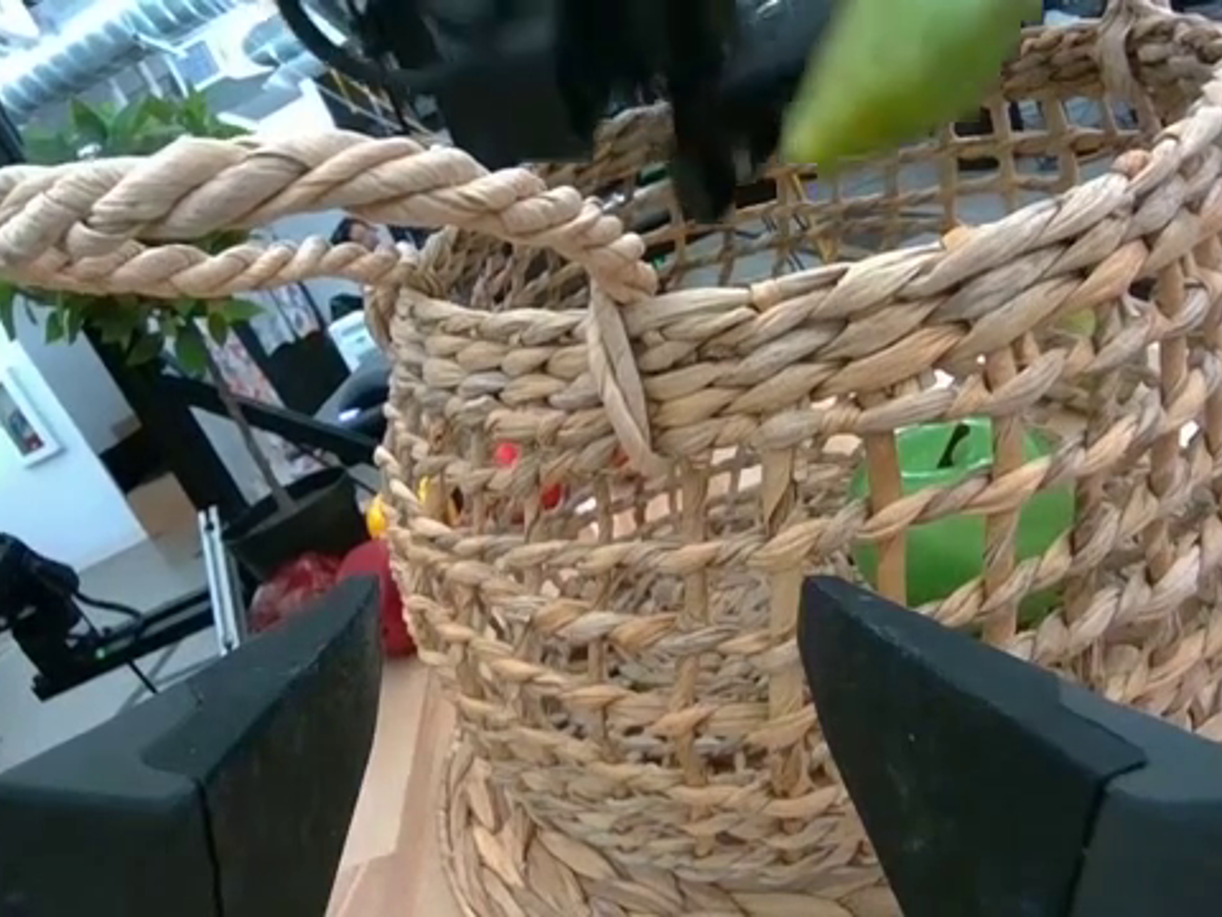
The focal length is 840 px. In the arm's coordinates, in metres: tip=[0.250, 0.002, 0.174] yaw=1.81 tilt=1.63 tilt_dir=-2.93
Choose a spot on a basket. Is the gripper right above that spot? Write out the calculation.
Basket: at (568, 345)
Where the gripper would land: below the image
Error right in the image ≈ 0.007 m
Error up in the image ≈ 0.060 m
Image right, in the arm's axes = (cos(yaw), sin(yaw)) = (cos(1.81), sin(1.81)) = (-0.237, 0.972)
Image up, in the arm's axes = (-sin(yaw), cos(yaw)) = (-0.972, -0.237)
Move = error right · image right + error up · image up = 0.007 · (-0.237, 0.972) + 0.060 · (-0.972, -0.237) = (-0.060, -0.007) m
Goal = tip + move = (0.250, 0.002) + (-0.060, -0.007) = (0.190, -0.005) m
Distance to move = √((-0.060)² + (-0.007)²) = 0.060 m
Lined up (within 0.02 m)? 0.060 ≥ 0.02, so no
